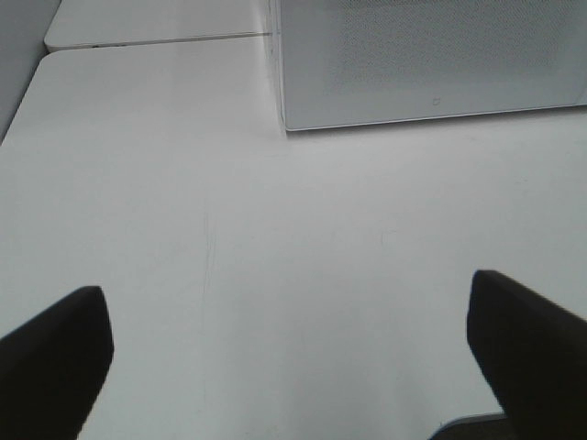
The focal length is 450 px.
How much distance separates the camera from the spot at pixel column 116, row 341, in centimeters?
38.3 centimeters
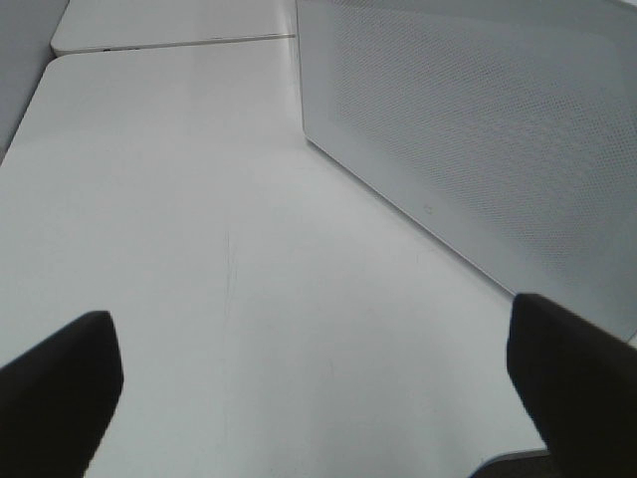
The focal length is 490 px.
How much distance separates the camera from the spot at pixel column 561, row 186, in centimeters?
30.1 centimeters
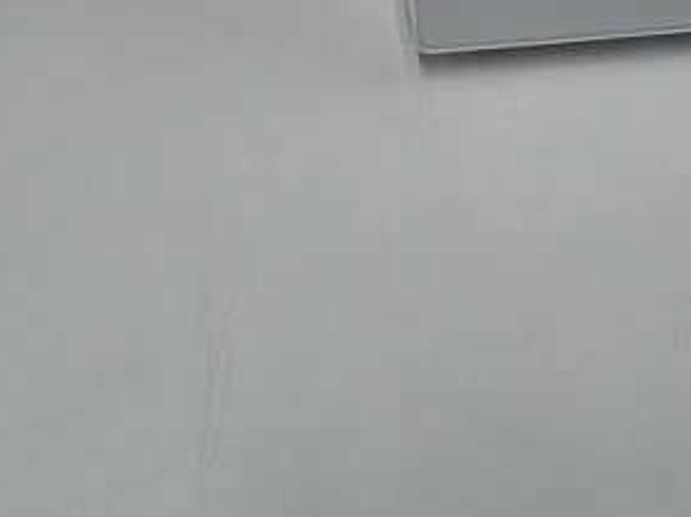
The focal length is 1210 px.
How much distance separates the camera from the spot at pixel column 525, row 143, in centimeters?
51.9 centimeters
